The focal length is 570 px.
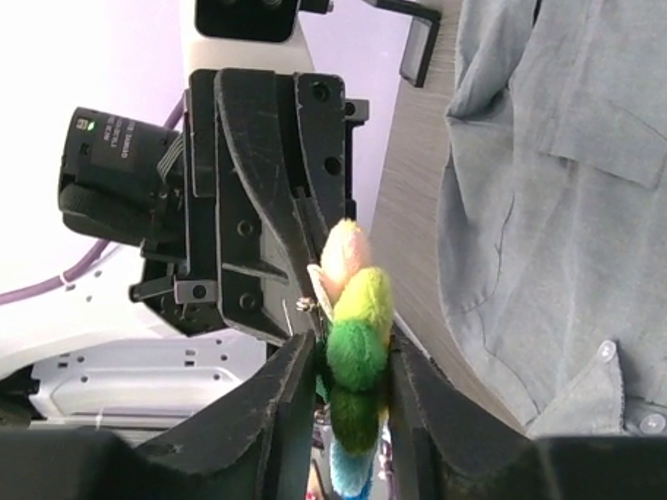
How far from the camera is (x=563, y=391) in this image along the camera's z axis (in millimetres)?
315

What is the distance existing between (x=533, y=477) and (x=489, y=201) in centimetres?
41.8

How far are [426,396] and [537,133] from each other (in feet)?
1.029

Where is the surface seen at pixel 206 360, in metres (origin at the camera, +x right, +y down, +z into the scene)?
(-0.109, 0.096, 0.497)

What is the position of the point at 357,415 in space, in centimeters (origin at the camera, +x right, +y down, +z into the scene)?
(0.5, 3.7, 12.6)

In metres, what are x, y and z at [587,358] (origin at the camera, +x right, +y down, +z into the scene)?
(0.138, 0.059, 0.303)

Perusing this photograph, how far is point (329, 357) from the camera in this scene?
13.0cm

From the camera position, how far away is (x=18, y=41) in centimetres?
67.4

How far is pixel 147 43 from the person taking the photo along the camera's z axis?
698mm

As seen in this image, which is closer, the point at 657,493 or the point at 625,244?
the point at 657,493

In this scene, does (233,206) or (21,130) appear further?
(21,130)

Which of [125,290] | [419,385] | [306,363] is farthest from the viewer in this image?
[125,290]

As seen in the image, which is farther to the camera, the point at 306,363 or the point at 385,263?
the point at 385,263

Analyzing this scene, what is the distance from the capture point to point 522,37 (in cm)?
39.9

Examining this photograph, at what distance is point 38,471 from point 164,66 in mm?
738

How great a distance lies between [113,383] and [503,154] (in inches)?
14.20

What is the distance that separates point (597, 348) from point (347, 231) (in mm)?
216

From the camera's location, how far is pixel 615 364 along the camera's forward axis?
277 mm

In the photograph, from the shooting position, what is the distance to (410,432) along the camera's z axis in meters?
0.085

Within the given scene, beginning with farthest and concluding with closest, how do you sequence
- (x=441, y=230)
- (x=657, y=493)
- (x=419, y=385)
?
(x=441, y=230)
(x=419, y=385)
(x=657, y=493)

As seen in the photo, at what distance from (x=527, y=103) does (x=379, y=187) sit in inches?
14.56

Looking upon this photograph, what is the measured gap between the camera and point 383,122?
75.6cm

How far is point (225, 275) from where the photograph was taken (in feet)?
0.730
